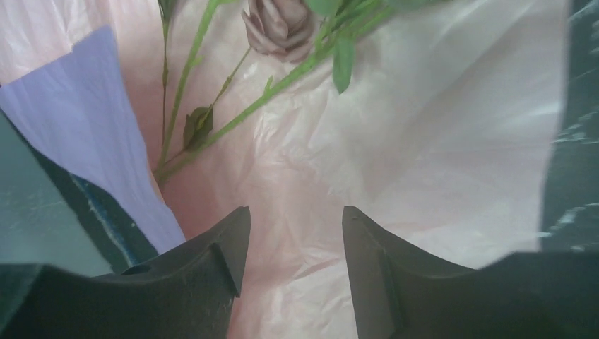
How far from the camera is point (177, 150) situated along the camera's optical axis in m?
0.298

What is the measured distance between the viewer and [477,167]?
0.637ft

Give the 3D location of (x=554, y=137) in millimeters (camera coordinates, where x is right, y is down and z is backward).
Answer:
(146, -20, -173)

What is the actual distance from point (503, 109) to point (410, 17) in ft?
0.258

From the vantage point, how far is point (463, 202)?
0.204 meters

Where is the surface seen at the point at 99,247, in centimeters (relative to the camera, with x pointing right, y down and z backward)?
(-27.1, 10.1, -41.0)

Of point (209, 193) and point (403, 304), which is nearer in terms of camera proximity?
point (403, 304)

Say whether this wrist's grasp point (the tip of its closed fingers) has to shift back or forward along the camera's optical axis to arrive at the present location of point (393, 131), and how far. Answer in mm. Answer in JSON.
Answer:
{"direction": "forward", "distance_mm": 60}

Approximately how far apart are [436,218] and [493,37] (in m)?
0.118

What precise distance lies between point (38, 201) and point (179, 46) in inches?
14.50

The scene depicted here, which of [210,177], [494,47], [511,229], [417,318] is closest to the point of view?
[417,318]

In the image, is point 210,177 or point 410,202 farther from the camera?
point 210,177

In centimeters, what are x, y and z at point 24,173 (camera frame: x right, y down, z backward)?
(-39.8, 0.1, -43.7)

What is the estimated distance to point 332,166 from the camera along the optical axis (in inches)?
9.28

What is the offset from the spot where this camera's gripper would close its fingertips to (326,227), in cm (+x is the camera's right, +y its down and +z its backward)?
(2.4, 2.6, -10.5)

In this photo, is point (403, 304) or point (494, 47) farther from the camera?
point (494, 47)

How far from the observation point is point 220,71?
0.826 ft

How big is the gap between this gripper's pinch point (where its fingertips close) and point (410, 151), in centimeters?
10.3

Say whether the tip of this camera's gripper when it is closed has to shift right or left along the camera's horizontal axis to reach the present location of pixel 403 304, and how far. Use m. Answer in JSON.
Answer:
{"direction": "right", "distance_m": 0.023}

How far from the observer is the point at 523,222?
0.193 metres

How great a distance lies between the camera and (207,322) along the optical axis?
0.252 ft

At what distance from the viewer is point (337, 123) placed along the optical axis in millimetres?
224

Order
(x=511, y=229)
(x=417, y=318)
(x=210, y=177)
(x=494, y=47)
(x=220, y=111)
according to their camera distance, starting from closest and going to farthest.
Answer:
1. (x=417, y=318)
2. (x=494, y=47)
3. (x=511, y=229)
4. (x=220, y=111)
5. (x=210, y=177)

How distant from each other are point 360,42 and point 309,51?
36 mm

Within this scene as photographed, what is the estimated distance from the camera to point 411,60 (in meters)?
0.192

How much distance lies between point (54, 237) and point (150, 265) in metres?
0.510

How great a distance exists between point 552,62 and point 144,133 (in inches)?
12.98
